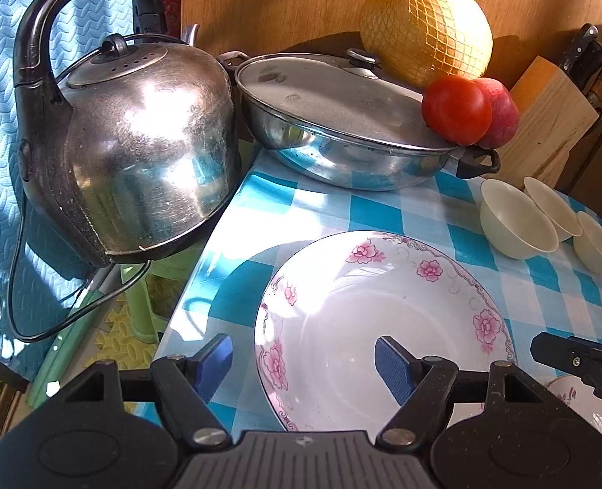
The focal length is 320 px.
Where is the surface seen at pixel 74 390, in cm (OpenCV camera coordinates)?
(-6.4, 4.0, 6.7)

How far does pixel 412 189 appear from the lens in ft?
1.17

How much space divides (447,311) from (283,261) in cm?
13.5

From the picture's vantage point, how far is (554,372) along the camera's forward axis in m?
0.21

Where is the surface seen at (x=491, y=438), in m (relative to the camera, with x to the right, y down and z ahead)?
(0.040, 0.039, 0.049)

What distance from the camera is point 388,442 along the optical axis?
5.4cm

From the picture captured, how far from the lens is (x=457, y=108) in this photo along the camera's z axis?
0.24 metres

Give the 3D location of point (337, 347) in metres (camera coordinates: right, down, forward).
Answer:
(0.025, 0.069, 0.209)

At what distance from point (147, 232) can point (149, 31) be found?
0.732 feet

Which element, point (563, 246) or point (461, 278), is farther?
point (563, 246)

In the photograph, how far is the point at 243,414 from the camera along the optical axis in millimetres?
169

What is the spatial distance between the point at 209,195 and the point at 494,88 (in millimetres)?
316

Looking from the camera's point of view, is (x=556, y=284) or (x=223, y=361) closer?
(x=223, y=361)

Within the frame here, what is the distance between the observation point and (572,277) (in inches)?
12.45

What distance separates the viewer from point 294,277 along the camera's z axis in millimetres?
207

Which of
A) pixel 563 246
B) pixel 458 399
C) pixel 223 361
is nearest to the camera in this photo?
pixel 458 399

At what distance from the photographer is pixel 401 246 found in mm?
241

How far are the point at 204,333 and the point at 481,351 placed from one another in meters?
0.20

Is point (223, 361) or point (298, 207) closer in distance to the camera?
point (223, 361)

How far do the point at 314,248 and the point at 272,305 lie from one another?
2.18 inches

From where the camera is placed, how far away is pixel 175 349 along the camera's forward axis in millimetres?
189

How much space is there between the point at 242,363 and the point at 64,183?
7.58 inches

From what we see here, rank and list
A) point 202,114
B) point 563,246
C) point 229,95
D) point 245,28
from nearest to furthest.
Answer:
point 202,114 < point 229,95 < point 563,246 < point 245,28
